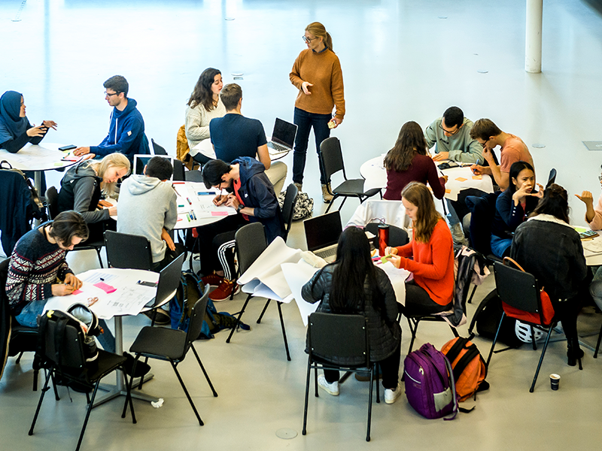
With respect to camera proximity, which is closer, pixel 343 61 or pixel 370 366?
pixel 370 366

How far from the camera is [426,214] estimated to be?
494cm

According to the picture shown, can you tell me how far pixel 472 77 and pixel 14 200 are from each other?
25.5 ft

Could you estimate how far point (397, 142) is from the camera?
20.6 ft

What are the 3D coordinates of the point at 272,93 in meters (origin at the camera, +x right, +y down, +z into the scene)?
(-0.43, -1.98, 11.47)

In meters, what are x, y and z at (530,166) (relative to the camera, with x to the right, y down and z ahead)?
(1.74, -0.45, 5.72)

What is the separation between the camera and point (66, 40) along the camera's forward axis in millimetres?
14500

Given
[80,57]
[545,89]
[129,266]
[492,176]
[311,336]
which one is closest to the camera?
[311,336]

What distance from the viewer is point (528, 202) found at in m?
5.75

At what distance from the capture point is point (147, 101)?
11.1 meters

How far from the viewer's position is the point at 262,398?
4962 millimetres

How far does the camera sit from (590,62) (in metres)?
12.3

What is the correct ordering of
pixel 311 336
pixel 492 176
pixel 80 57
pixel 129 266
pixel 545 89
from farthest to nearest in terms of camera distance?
pixel 80 57 → pixel 545 89 → pixel 492 176 → pixel 129 266 → pixel 311 336

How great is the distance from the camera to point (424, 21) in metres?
15.4

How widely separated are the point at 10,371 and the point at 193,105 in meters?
3.34

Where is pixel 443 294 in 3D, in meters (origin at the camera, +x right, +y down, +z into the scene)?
(0.94, 0.46, 5.02)

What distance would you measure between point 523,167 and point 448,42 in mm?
8778

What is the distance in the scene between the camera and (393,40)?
14132 mm

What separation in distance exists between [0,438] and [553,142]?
284 inches

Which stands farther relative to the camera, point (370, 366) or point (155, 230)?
point (155, 230)

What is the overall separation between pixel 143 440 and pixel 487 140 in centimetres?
380

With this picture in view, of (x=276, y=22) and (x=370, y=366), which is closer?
(x=370, y=366)

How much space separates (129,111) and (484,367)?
13.8 ft
